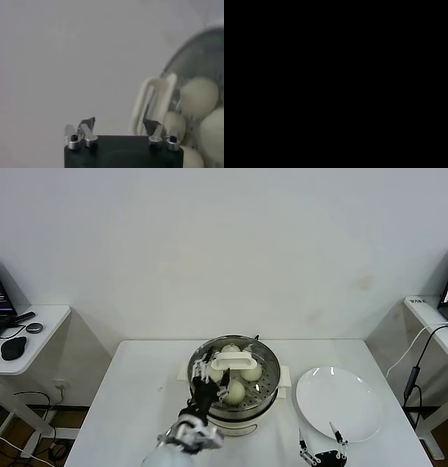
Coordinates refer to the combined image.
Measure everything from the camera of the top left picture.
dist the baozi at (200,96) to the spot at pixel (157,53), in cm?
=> around 39.8 cm
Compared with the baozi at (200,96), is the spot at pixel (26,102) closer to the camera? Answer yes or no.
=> no
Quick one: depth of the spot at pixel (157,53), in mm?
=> around 645 mm
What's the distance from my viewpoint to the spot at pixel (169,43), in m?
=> around 0.662 m
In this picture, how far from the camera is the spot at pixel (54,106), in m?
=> around 0.548 m
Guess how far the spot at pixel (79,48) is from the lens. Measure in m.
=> around 0.610 m
